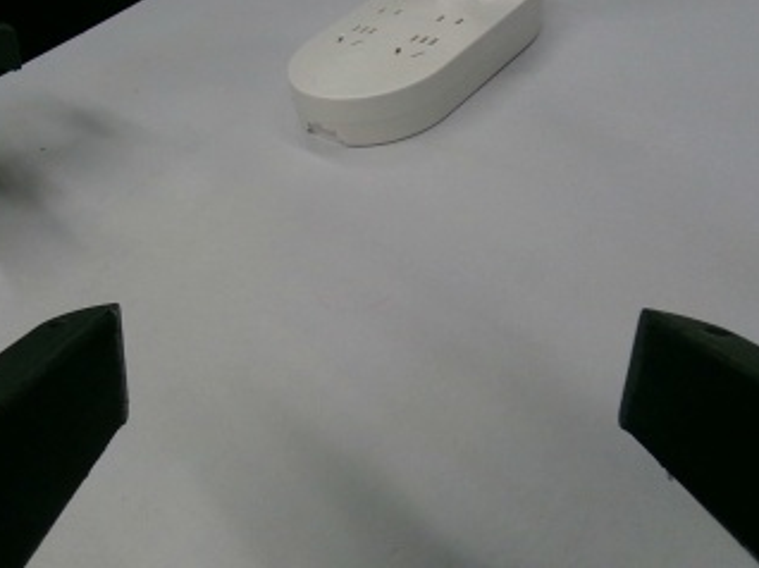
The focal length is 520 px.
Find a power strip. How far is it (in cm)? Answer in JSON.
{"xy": [392, 68], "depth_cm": 26.9}
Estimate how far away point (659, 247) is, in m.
0.194
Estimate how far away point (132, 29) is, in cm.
49.5
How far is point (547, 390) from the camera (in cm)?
17.0
